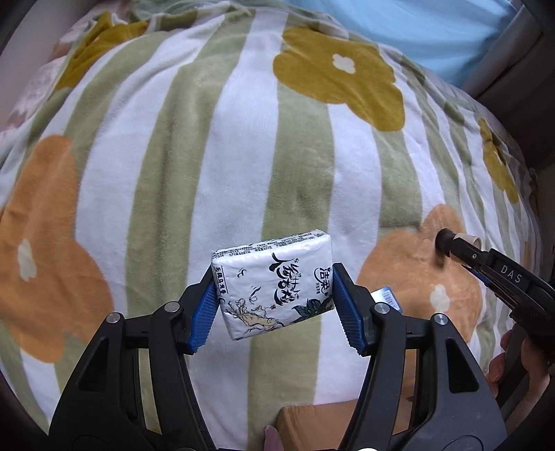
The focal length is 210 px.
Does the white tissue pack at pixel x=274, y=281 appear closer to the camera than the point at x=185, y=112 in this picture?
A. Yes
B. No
A
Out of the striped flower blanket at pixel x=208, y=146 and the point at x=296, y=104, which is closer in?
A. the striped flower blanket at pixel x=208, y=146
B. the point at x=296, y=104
A
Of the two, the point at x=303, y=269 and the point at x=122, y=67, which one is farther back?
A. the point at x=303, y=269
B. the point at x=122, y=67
B
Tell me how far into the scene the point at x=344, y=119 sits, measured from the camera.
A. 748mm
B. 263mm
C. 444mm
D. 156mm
B
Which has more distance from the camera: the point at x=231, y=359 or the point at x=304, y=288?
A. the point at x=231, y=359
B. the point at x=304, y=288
A
